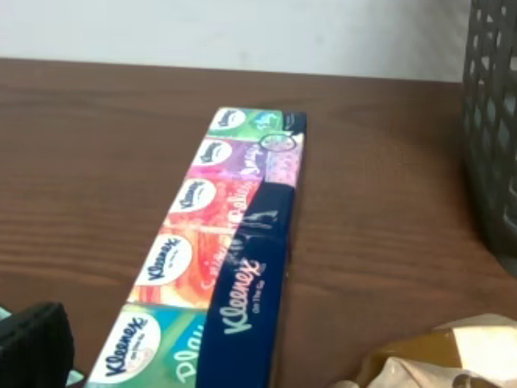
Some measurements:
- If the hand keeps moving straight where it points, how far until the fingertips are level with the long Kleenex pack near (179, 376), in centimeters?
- Approx. 8 centimeters.
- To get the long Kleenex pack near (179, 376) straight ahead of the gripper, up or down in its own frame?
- It's down.
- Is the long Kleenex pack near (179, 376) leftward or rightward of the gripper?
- Easy: left.
